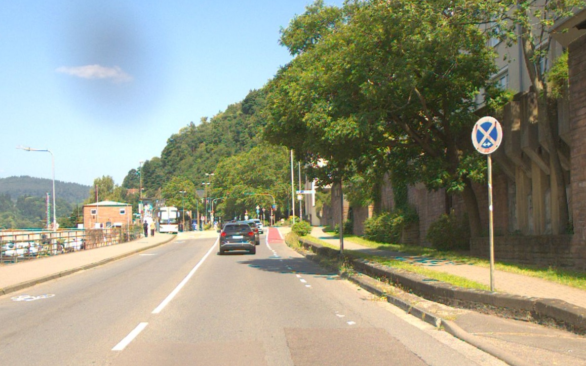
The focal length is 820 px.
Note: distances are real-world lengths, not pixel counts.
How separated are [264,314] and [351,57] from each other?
10245mm

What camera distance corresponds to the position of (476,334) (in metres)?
11.0

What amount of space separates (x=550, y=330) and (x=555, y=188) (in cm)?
1228

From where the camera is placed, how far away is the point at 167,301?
16417 mm

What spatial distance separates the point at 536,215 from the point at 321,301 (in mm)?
10131

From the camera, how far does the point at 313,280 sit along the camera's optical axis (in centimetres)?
2208

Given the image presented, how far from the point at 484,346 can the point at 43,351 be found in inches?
217

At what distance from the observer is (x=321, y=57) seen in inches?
1001

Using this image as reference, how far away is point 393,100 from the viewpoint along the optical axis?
25.5 metres

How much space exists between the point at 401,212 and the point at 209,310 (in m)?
25.5

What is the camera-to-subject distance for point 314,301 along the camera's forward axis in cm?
1675

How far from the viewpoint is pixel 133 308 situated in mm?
15498

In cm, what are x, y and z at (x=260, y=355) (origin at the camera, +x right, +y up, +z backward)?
(-38, -191, -941)

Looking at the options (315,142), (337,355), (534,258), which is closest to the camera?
(337,355)

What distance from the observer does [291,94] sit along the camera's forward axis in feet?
77.1

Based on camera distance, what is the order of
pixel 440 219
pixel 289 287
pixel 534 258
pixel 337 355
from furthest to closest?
pixel 440 219 → pixel 534 258 → pixel 289 287 → pixel 337 355

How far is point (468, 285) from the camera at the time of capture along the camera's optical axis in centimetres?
1556

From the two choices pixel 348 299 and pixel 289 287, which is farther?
pixel 289 287

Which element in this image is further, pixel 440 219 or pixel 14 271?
pixel 440 219

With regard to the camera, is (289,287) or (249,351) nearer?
(249,351)

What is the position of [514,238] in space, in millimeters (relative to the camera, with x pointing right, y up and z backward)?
(6240, -1492, -23308)

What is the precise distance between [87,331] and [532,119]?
1520cm

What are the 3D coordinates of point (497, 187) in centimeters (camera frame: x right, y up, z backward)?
(670, -16, -2712)
